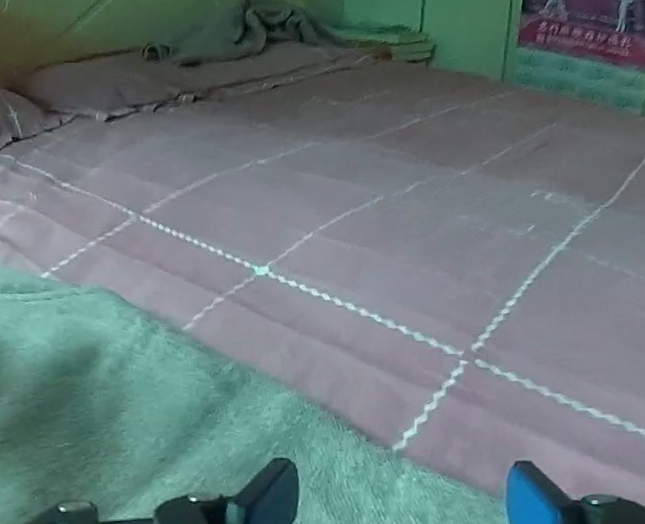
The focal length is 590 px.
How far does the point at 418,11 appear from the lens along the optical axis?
1726 mm

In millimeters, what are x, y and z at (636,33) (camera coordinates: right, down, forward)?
(802, -640, 1350)

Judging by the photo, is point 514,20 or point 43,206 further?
point 514,20

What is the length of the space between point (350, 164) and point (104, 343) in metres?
0.33

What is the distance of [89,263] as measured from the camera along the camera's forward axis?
1.449 ft

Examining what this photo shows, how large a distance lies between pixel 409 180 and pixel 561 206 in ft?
0.46

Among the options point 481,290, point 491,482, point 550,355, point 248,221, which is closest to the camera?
point 491,482

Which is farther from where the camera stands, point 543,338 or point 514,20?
point 514,20

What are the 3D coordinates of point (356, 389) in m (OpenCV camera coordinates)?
(0.017, 0.065, 0.302)

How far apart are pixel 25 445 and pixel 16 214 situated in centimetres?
36.7

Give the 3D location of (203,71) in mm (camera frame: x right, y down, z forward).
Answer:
(-223, -350, 1041)

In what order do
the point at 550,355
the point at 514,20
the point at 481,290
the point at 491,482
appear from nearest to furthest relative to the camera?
the point at 491,482, the point at 550,355, the point at 481,290, the point at 514,20

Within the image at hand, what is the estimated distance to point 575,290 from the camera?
0.37m

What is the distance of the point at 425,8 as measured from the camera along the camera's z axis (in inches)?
67.06

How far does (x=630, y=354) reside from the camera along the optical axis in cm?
30.9

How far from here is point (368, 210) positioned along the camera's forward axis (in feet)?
1.59

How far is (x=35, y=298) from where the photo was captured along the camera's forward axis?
37.2 cm

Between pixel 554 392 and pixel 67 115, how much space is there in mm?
780

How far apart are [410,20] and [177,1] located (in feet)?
2.52

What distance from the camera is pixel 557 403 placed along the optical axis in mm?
279

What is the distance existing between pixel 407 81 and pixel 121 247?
27.68 inches

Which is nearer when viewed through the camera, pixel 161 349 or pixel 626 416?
pixel 626 416

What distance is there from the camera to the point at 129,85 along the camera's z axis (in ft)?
3.00
